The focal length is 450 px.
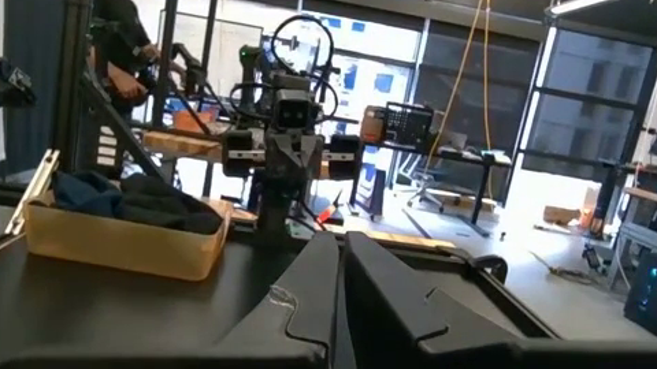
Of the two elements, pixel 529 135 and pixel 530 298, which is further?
pixel 529 135

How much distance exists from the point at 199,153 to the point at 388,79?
3.149m

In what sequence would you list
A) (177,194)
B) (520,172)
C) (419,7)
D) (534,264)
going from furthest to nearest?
(520,172) > (419,7) > (534,264) > (177,194)

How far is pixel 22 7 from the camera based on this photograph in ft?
9.617

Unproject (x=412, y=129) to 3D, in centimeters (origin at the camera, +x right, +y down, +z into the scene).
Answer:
(77.2, -51.5, 417.1)

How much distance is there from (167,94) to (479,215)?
3.780 meters

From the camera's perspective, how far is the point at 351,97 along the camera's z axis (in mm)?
4554

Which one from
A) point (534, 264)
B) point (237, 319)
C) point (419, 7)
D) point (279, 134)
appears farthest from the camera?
point (419, 7)

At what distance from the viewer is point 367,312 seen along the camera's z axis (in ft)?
0.271

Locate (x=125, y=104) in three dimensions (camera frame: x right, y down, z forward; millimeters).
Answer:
(-927, -365, 1976)

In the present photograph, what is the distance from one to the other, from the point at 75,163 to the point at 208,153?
1.020m

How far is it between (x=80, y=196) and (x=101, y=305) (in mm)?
170

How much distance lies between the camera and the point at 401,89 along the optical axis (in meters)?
4.537

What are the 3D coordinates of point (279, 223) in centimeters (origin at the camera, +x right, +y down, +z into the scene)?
(-8.5, 6.7, 77.1)

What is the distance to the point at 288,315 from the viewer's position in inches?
2.59

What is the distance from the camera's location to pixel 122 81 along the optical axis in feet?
6.350

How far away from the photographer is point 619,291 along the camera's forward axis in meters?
3.533

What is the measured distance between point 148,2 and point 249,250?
3.112m

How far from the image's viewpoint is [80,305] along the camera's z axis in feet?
1.522

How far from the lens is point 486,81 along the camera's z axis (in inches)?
180.11

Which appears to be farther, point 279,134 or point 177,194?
point 177,194

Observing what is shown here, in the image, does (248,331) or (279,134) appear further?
(279,134)

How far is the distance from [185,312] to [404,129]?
12.547 ft
